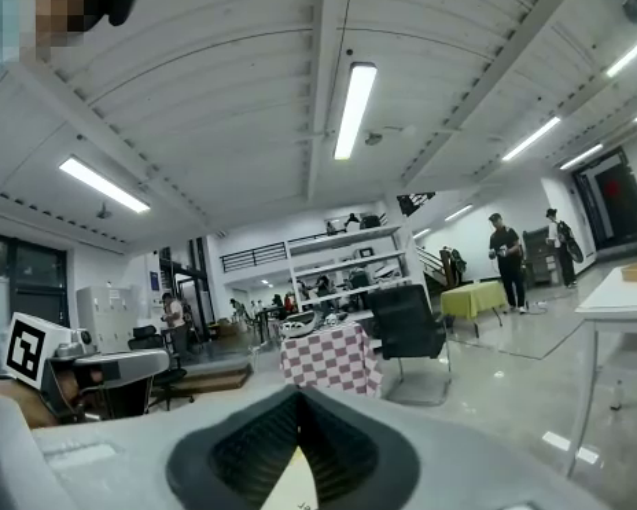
The distance from the camera to the spot at 206,125 comes out to 1.80 m.
Relative to the camera, the spot at 328,198 sits at a depth of 3.79 m.
The spot at 206,125 and the spot at 387,363 are 3.41 m apart.
The distance from the camera to the spot at 387,363 comes out to 2.38 m.
Seen from the camera, the spot at 236,129 lies further off than the spot at 342,374 by about 0.61 m.
The spot at 179,369 is more remote from the camera than the spot at 125,191 by 0.45 m.
